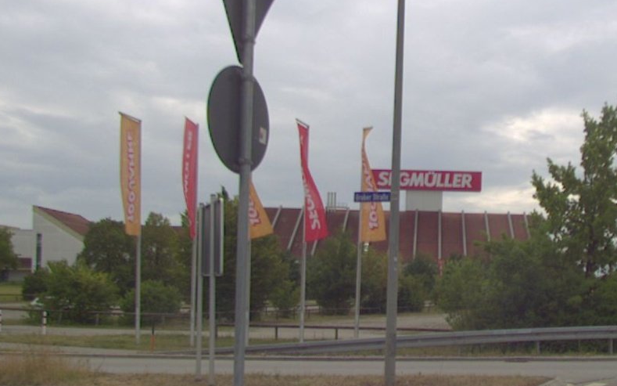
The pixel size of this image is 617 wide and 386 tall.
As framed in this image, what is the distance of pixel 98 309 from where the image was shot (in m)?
46.2

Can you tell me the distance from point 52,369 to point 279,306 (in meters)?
52.2

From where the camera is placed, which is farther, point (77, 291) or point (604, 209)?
point (77, 291)

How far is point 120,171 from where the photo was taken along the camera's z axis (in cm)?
2805

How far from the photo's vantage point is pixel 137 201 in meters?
29.0

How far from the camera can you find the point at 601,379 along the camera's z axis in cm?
1373

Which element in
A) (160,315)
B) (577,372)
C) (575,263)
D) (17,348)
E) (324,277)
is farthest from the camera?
(324,277)

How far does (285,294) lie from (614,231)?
38.7 meters

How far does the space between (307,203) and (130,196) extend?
244 inches

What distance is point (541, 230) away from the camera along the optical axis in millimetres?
27527

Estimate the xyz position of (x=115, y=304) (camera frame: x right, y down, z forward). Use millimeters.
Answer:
(-11049, 6310, 46199)

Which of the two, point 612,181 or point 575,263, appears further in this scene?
point 575,263

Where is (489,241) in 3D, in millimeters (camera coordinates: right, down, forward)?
(7064, 1801, 29763)

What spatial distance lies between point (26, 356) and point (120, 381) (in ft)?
31.9

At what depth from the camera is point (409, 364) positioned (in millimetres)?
17927

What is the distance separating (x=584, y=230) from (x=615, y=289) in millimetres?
2770

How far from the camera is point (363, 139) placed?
28682mm

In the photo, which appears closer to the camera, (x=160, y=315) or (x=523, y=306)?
(x=523, y=306)

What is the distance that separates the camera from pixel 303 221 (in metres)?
28.5

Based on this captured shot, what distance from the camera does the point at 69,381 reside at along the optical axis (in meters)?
13.0

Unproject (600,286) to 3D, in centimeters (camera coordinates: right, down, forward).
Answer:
(1163, 358, 2989)

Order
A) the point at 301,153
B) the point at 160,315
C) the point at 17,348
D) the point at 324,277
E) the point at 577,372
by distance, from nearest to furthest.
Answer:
the point at 577,372, the point at 17,348, the point at 301,153, the point at 160,315, the point at 324,277

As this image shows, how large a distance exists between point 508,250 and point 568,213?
12.2 feet
